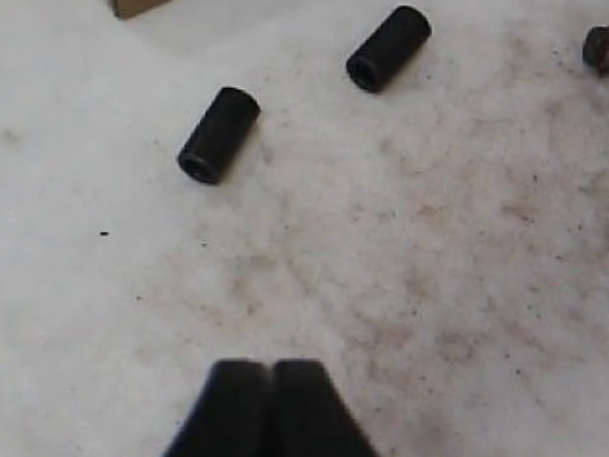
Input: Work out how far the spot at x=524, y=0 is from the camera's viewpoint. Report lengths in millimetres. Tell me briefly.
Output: The estimated depth of the spot at x=524, y=0 from the camera is 392 mm.
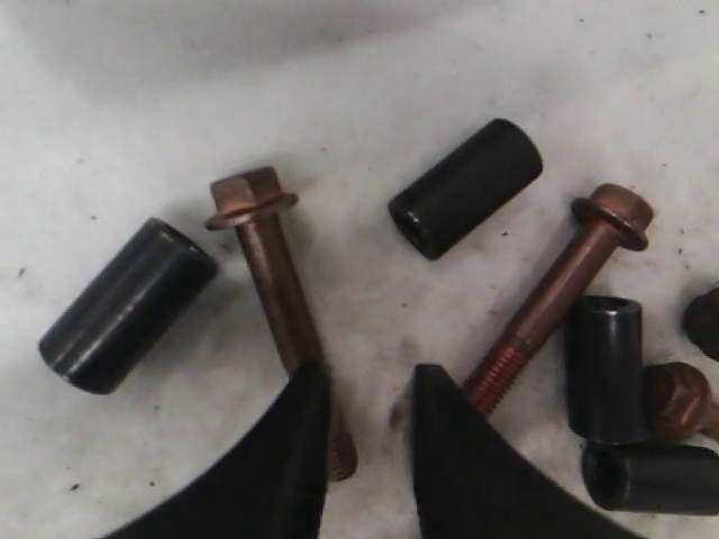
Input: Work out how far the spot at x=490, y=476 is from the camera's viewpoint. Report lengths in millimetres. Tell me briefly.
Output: The estimated depth of the spot at x=490, y=476 from the camera is 74 mm.
